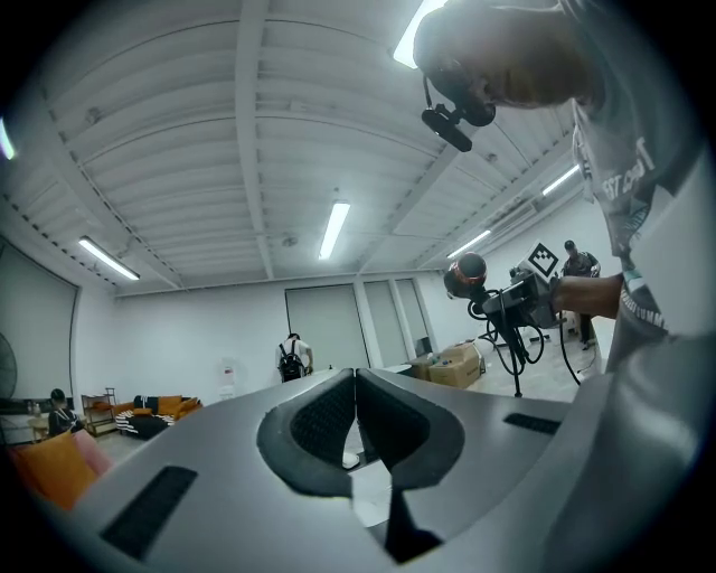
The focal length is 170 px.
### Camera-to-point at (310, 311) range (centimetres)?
Roughly 349 cm from the viewpoint.

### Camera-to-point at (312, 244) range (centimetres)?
Roughly 275 cm from the viewpoint.

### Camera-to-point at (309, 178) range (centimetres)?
Roughly 156 cm from the viewpoint.

